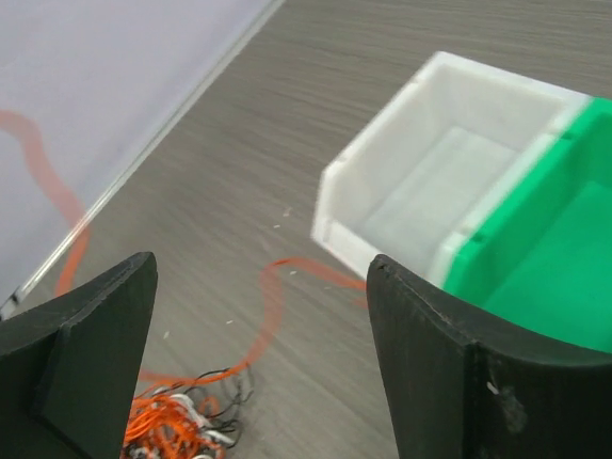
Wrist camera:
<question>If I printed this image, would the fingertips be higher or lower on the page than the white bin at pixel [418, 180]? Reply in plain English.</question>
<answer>The fingertips are lower in the image.</answer>
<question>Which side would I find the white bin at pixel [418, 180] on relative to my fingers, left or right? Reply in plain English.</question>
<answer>With the gripper as reference, the white bin at pixel [418, 180] sits to the right.</answer>
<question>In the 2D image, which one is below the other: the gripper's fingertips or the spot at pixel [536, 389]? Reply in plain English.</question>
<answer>In the 2D image, the spot at pixel [536, 389] is below the gripper's fingertips.</answer>
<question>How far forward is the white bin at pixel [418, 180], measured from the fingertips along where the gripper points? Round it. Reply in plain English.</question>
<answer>Along where the gripper points, the separation between its tips and the white bin at pixel [418, 180] is 0.20 meters.</answer>
